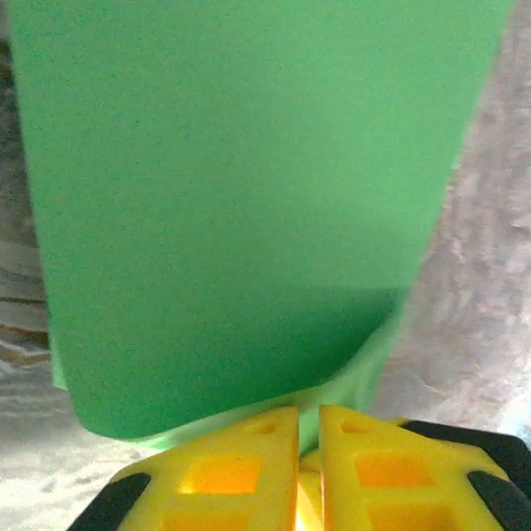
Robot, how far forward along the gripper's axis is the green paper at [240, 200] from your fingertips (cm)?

0.8 centimetres

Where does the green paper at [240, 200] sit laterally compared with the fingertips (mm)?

12 millimetres to the left

